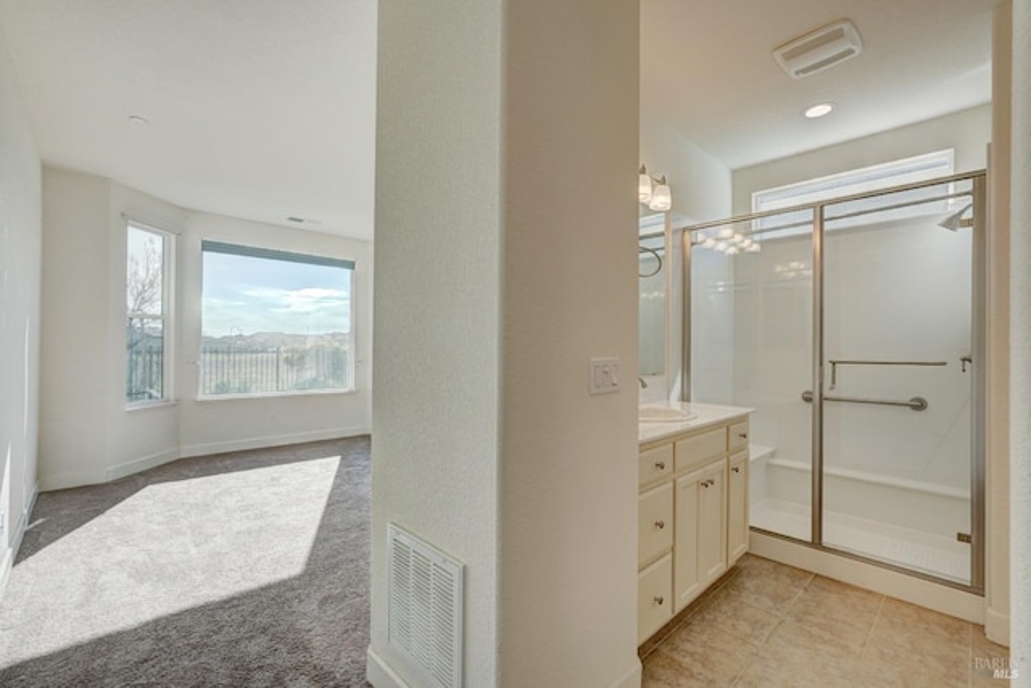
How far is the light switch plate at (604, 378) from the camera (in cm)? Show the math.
Edge pixels: (604, 357), (604, 394)
True span ≈ 11.7 cm
Apparent span = 394 − 357 = 37 px
Focal length ≈ 460 px
Depth = focal length × true span / apparent span = 460 × 11.7 / 37 = 145.5 cm
